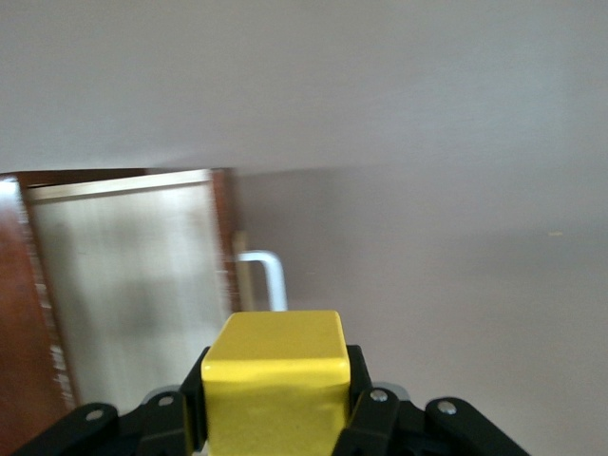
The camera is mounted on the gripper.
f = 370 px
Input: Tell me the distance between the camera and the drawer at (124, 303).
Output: 12.5 inches
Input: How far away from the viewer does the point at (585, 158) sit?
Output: 17.4 inches
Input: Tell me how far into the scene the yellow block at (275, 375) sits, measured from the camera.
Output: 4.7 inches
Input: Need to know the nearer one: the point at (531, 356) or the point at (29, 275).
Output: the point at (29, 275)
